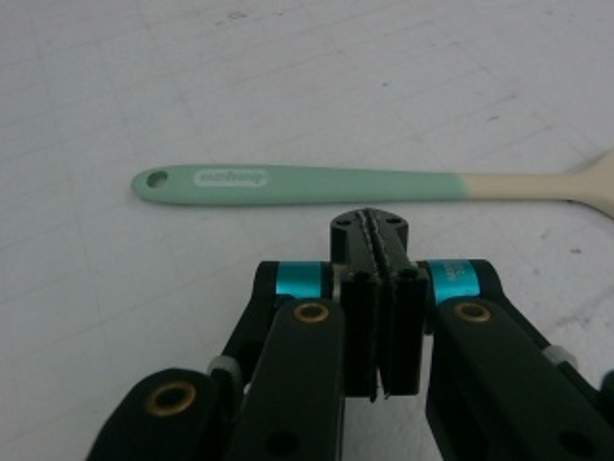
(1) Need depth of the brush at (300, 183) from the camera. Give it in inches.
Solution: 5.3 in
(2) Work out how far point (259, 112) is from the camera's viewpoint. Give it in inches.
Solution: 6.5 in
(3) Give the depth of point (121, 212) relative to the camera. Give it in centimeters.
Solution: 14.1 cm
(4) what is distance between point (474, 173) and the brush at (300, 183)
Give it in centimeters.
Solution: 5.9 cm
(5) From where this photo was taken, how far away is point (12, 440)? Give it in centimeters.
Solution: 10.4 cm
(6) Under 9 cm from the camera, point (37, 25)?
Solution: no
